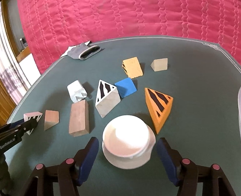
What is the depth value of the saucer at (126, 163) in inches? No need to be exact.
Approximately 4 inches
Which has the larger distance to the camera, the orange striped wedge at (159, 106) or the grey glove at (84, 51)?
The grey glove
Camera-wise, the blue block at (126, 89) or the long tan block at (77, 116), which is closer?
The long tan block
